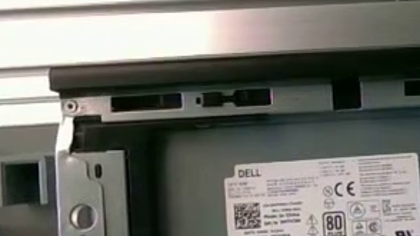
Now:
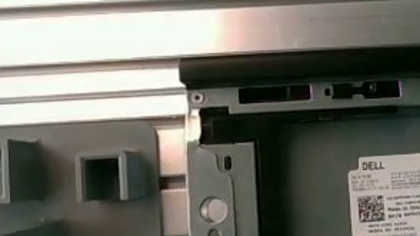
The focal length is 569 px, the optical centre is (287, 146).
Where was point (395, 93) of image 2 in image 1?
[266, 101]
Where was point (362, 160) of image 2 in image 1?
[238, 168]
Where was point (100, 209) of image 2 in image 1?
[28, 212]
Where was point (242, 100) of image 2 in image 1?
[114, 109]
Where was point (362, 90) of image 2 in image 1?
[233, 99]
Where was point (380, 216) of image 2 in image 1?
[256, 223]
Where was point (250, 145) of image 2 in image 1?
[121, 153]
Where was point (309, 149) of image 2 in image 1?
[185, 156]
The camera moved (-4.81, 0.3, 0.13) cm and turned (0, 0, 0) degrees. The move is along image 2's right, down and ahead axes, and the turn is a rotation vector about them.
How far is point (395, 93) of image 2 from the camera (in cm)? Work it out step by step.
In image 1: (266, 101)
Lens distortion: small
Corrected for the turn = (266, 101) rotated by (0, 0, 0) degrees = (266, 101)
Disparity in x = 266 - 395 = -129 px
Pixels from centre = 266 - 287 = -21 px
Depth = (focal length · move right - pixels from centre · move ahead) / disparity = (569 · (-4.81) - (-21) · 0.13) / (-129) = (-2736.89 - (-2.73)) / (-129) = -2734.16 / (-129) = 21.2 cm
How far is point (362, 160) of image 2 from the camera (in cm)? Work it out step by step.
In image 1: (238, 168)
Lens distortion: small
Corrected for the turn = (238, 168) rotated by (0, 0, 0) degrees = (238, 168)
Disparity in x = 238 - 362 = -124 px
Pixels from centre = 238 - 287 = -49 px
Depth = (focal length · move right - pixels from centre · move ahead) / disparity = (569 · (-4.81) - (-49) · 0.13) / (-124) = (-2736.89 - (-6.37)) / (-124) = -2730.52 / (-124) = 22.0 cm
